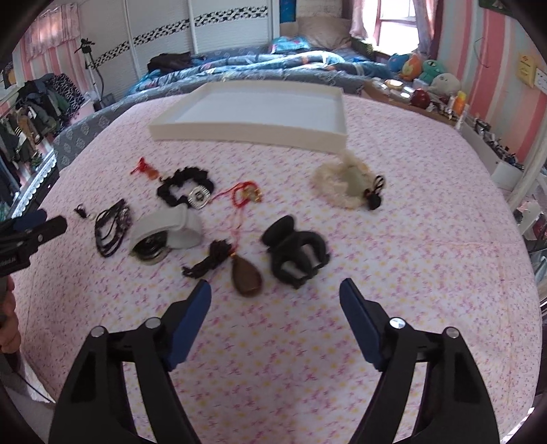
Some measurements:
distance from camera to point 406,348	0.05 m
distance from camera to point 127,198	0.23 m
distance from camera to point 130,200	0.23 m
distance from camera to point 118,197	0.24 m
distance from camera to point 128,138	0.34 m
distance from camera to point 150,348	0.05 m
